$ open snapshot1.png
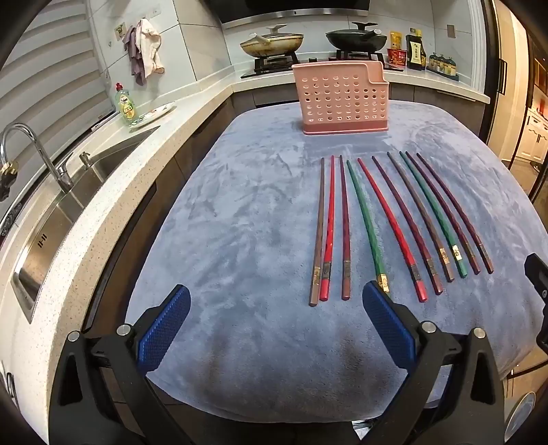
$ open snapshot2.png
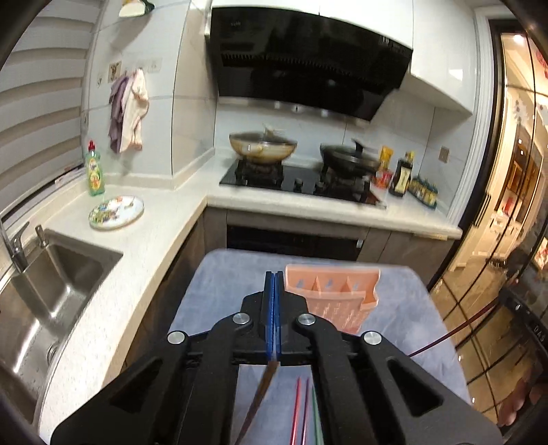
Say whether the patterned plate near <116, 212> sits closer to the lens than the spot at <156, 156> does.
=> Yes.
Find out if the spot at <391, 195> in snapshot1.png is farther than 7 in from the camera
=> Yes.
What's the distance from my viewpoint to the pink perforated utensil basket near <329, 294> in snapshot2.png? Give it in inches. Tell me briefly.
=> That's 12.4 in.
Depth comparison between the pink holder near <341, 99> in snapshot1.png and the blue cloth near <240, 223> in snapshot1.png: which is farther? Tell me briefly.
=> The pink holder is deeper.
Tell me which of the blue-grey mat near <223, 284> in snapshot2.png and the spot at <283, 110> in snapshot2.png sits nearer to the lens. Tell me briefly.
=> the blue-grey mat near <223, 284> in snapshot2.png
